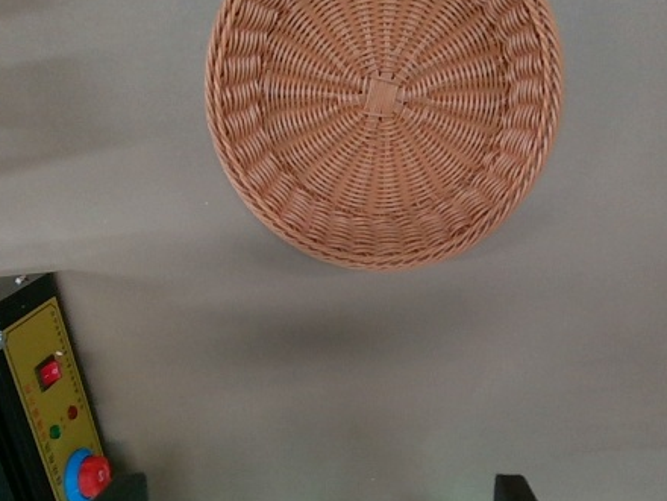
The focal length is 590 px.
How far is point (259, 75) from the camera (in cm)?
51.7
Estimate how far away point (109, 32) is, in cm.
52.2
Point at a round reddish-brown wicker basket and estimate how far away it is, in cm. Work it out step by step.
Location: (384, 59)
Opposite edges: (208, 96), (560, 96)
Apparent size = 560 - 208 = 352 px
Physical size: about 28.9 cm
Distance from the camera = focal length * physical size / apparent size = 590 * 28.9 / 352 = 48.4 cm
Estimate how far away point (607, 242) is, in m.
0.577
